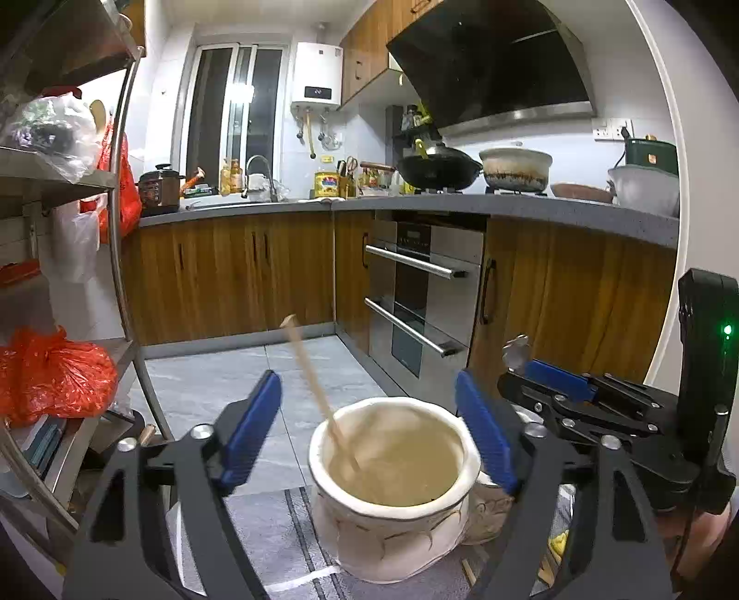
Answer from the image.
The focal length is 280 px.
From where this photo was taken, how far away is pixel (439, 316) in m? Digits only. 0.769
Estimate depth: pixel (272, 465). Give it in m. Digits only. 0.768
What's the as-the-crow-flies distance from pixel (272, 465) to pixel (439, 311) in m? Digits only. 0.707
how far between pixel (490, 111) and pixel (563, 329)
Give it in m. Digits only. 1.041
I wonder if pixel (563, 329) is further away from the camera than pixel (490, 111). No
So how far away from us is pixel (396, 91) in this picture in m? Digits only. 1.360
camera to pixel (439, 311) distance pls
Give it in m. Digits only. 0.771
